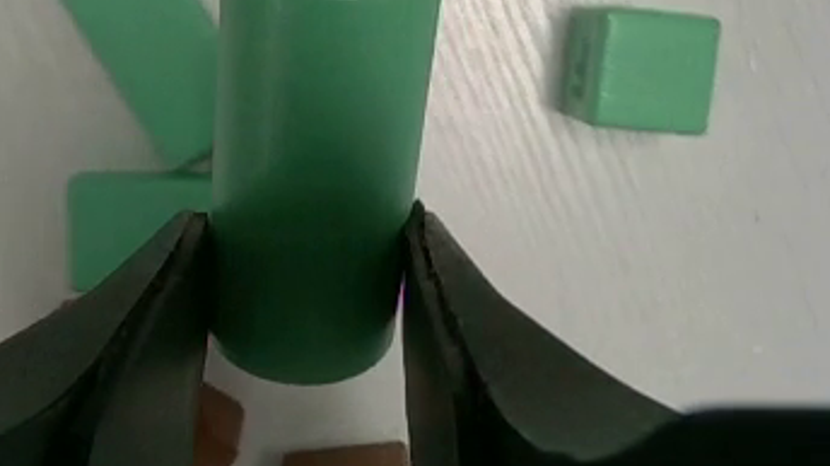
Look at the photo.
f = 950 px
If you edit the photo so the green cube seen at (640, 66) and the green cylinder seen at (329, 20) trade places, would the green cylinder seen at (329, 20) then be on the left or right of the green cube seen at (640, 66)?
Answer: right
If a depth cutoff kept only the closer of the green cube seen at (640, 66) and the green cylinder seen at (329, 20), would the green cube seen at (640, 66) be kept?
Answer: no
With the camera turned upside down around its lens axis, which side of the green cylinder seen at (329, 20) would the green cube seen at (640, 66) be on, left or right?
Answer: left
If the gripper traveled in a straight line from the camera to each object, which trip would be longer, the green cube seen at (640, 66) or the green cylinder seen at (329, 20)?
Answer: the green cube
